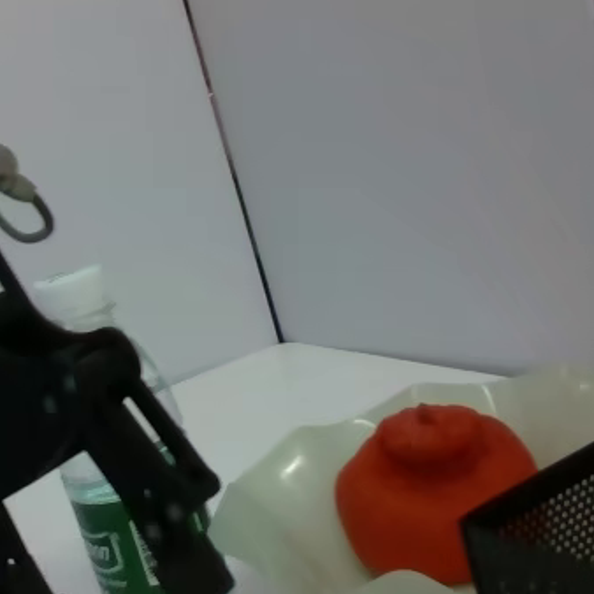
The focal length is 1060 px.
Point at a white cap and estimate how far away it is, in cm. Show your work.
Pixel: (65, 297)
Edge pixels: (64, 274), (78, 316)
Span in pixels = √((78 - 64)² + (316 - 274)²) = 44 px
True span ≈ 1.9 cm
Distance = focal length × true span / span in pixels = 1060 × 1.9 / 44 = 45.8 cm
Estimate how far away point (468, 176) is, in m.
0.68
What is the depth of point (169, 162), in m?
0.90
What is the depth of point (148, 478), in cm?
29.3
